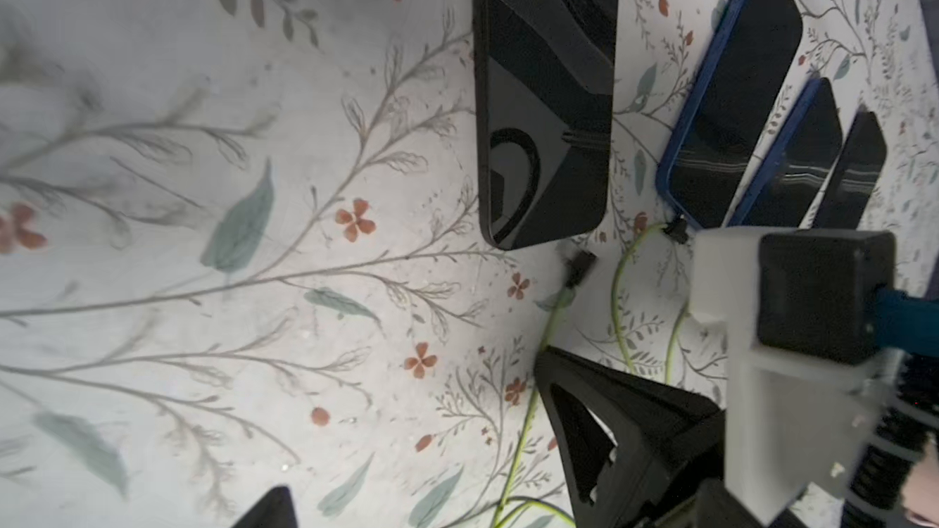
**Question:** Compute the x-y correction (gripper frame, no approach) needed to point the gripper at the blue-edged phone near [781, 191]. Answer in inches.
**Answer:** right 8.1 / down 1.4

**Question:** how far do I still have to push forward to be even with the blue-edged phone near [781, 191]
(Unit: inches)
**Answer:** 10.0

